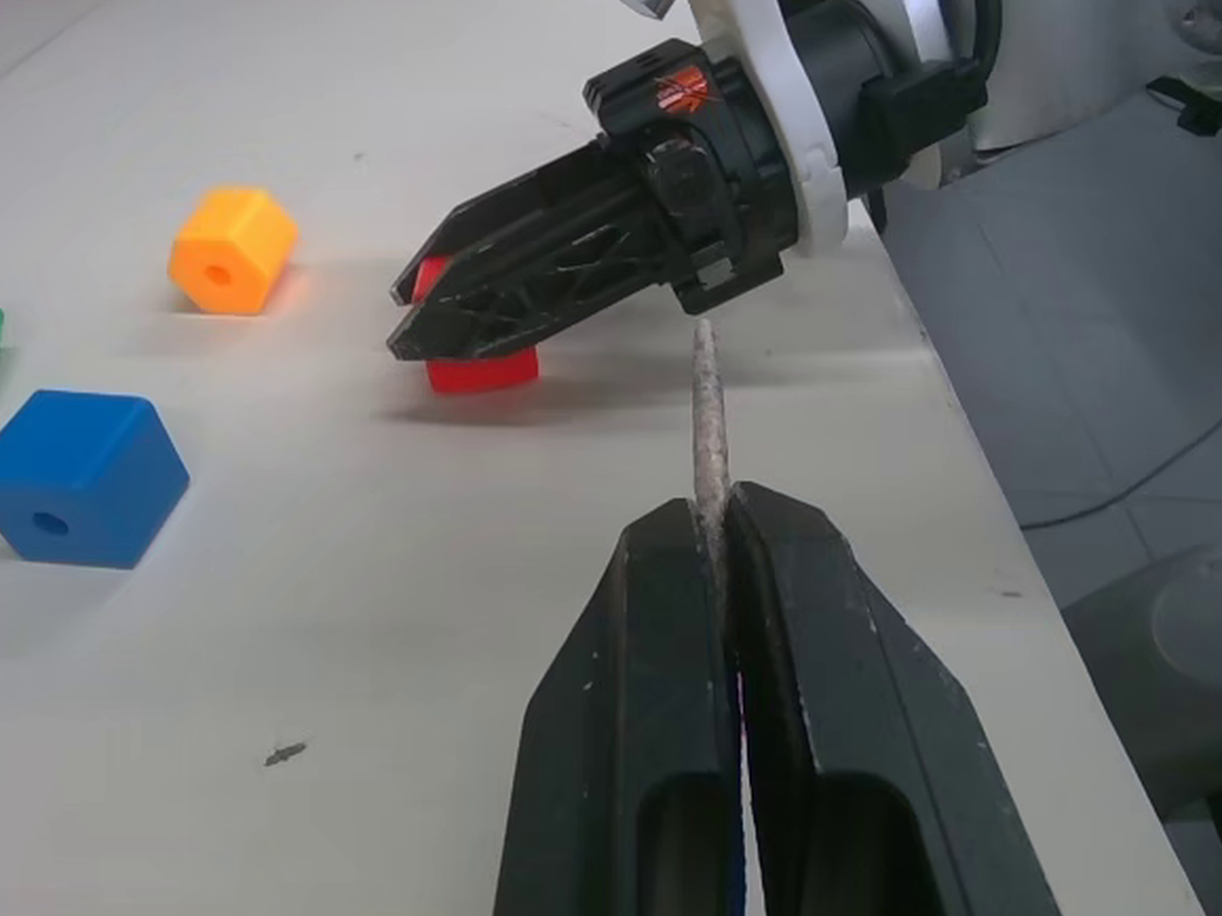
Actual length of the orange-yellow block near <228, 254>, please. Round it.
I make the orange-yellow block near <228, 254> about 0.04 m.
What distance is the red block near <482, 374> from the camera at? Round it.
Approximately 0.23 m.
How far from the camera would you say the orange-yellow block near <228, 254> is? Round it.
Close to 0.25 m.
